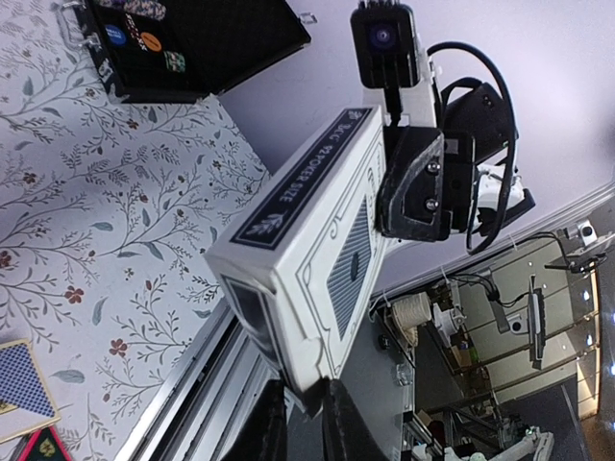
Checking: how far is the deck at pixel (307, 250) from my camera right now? about 70 mm
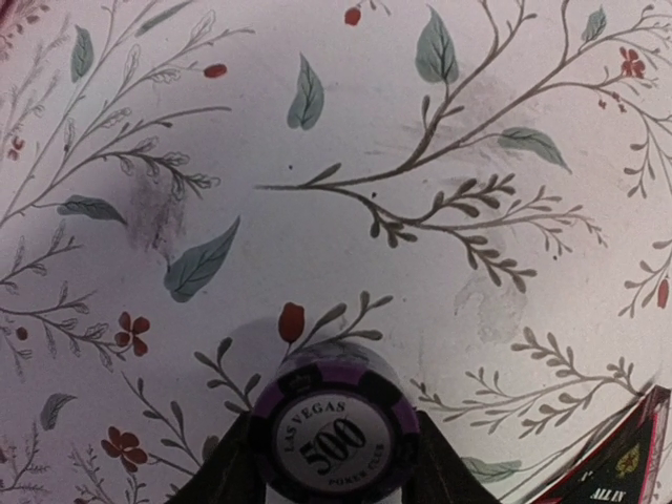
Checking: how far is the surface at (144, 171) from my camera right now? about 105 mm
